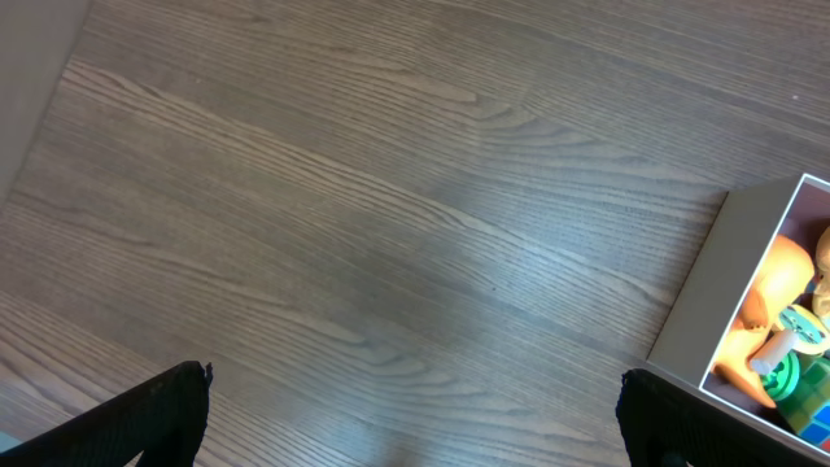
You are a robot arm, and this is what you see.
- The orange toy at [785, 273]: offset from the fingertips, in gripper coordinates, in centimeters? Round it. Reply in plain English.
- Measured from the fingertips in the gripper's frame, the orange toy at [785, 273] lies 31 centimetres right, 11 centimetres down and 23 centimetres forward.
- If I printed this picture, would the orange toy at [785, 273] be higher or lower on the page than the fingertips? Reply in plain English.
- The orange toy at [785, 273] is higher in the picture.
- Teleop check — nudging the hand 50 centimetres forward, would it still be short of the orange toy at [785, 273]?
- no
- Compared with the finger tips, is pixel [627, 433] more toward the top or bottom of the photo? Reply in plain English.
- Pixel [627, 433] is closer to the bottom edge than the finger tips.
